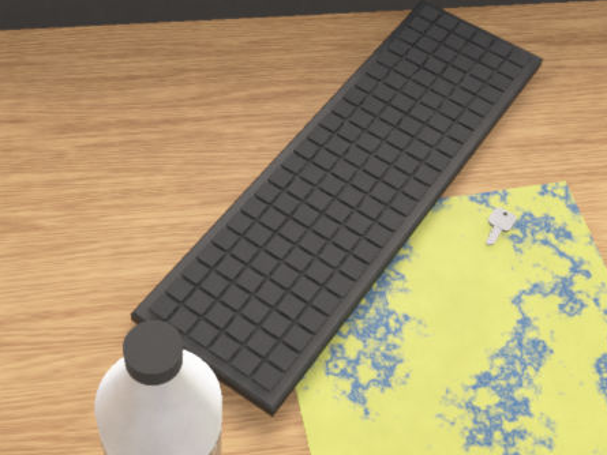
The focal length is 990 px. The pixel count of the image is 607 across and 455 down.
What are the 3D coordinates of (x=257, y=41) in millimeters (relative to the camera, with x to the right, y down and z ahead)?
(-44, -175, 923)

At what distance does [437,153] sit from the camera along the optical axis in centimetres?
83.9

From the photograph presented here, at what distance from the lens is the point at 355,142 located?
843mm

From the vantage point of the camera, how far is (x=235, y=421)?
2.320ft

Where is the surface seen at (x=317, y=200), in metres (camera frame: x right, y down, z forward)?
(0.011, -0.022, 0.801)

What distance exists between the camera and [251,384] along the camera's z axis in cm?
70.9

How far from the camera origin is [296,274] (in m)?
0.760

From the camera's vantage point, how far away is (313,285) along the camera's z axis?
75.6 cm

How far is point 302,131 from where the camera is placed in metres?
0.846

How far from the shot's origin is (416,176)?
823 millimetres

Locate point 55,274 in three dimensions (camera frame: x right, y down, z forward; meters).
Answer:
(-0.192, 0.036, 0.764)

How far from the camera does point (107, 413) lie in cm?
53.0
